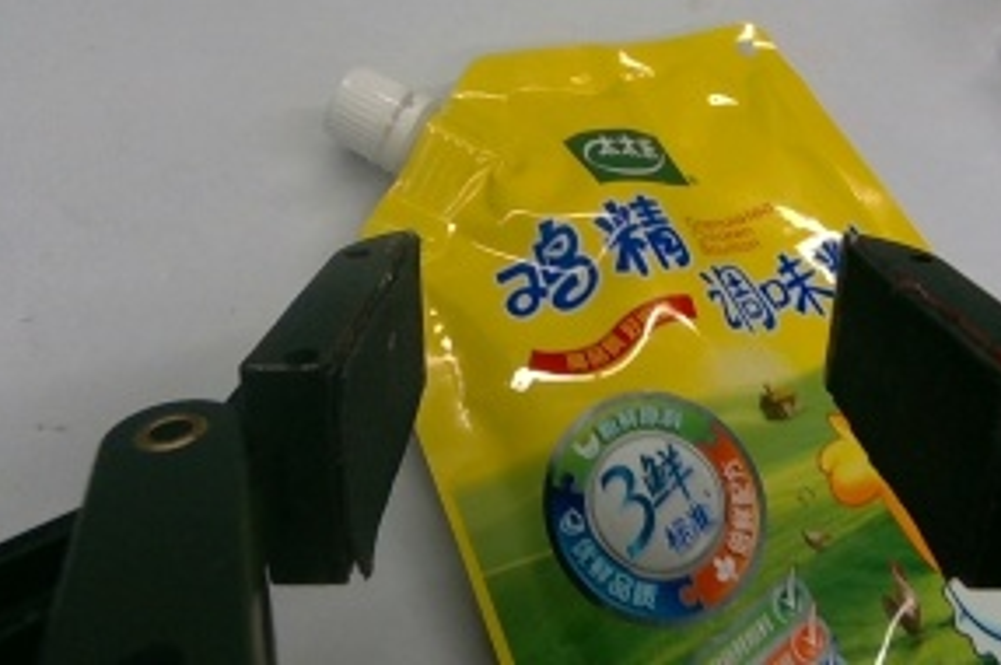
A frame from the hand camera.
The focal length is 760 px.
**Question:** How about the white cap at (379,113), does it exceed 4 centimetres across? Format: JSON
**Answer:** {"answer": false}

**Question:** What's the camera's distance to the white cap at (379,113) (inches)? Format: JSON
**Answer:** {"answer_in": 7.0}

